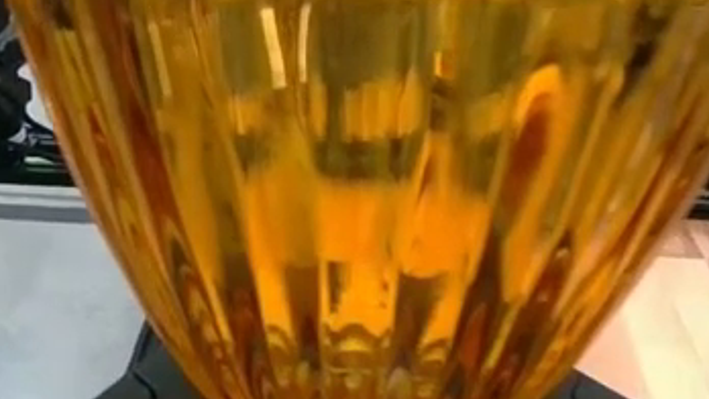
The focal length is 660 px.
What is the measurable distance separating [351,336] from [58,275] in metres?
1.880

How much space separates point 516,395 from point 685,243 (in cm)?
66.6

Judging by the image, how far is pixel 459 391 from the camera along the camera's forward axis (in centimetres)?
6.8

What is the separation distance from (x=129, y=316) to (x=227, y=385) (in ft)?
5.563

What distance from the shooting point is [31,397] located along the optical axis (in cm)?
143.4

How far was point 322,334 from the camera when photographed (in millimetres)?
62

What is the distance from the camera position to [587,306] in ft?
0.222

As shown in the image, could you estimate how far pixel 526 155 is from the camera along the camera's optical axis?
5.7 cm

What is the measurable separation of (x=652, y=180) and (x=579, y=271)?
0.010m

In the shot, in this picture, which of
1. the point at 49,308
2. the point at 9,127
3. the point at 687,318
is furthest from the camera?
the point at 49,308

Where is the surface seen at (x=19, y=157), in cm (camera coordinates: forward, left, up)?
(70.2, 37.5, 4.7)

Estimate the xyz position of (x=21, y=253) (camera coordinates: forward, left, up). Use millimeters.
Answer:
(1811, 964, -156)

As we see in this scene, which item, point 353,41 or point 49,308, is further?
point 49,308

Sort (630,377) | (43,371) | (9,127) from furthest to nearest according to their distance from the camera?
(43,371), (9,127), (630,377)

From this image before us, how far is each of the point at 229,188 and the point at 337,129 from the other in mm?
11

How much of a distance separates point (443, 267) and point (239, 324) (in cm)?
2.0

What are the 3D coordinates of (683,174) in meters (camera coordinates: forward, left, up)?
(0.064, -0.030, 0.002)

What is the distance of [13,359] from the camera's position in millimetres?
1519

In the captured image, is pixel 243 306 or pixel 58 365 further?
pixel 58 365

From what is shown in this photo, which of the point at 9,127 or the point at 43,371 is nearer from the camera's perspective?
the point at 9,127

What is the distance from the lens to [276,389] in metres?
0.066

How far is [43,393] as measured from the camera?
1445 mm

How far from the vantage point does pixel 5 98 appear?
0.659 m
